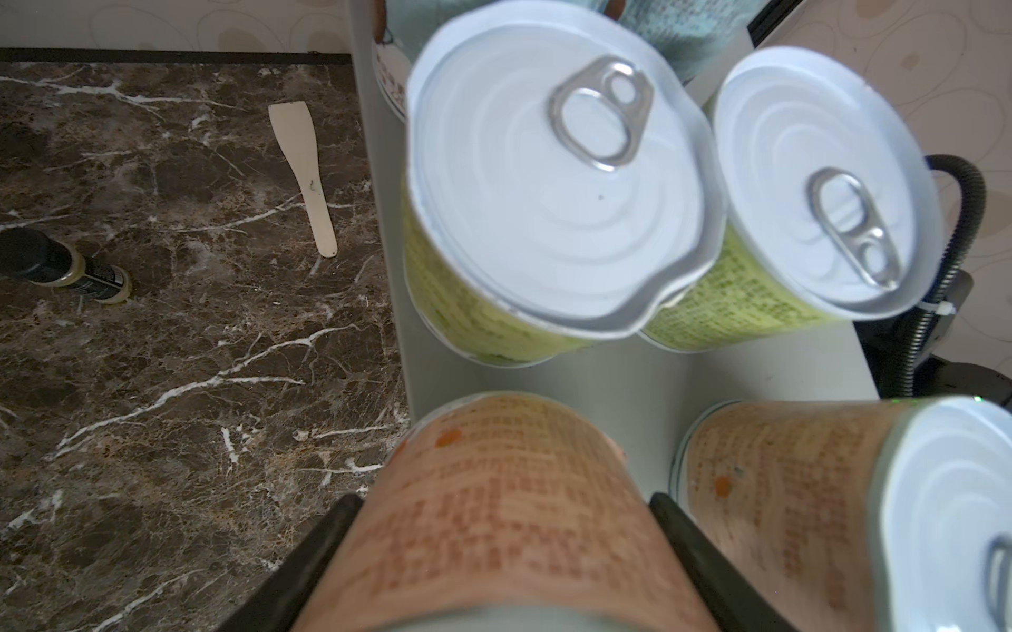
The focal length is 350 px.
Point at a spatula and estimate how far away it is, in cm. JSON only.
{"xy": [306, 180], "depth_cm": 46.7}
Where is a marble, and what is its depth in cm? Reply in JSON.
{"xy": [191, 356], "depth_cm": 40.0}
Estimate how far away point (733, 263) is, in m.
0.09
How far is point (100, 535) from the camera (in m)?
0.35
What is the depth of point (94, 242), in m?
0.40
